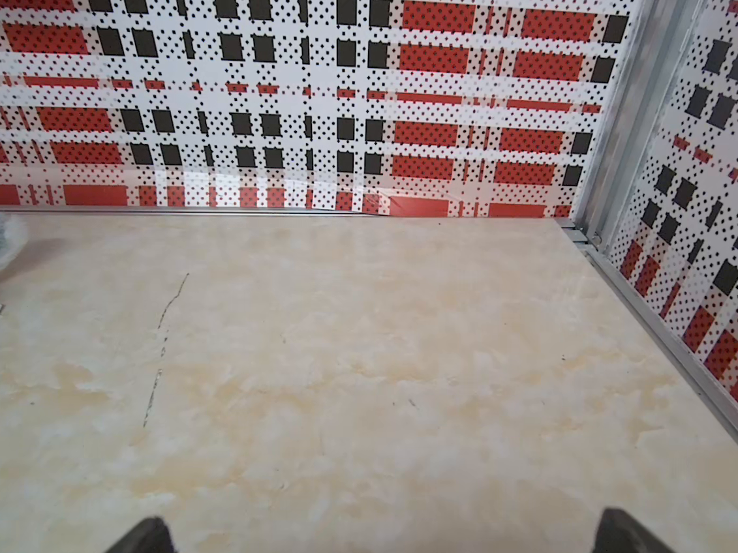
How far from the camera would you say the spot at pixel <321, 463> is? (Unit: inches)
approximately 9.5 inches
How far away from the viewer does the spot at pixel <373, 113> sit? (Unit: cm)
approximately 46.7 centimeters
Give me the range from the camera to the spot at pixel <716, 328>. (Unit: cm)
approximately 35.4 centimeters
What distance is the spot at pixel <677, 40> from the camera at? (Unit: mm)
approximately 405 millimeters
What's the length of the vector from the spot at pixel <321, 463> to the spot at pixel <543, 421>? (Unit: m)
approximately 0.144 meters
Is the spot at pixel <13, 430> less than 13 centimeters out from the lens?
nope
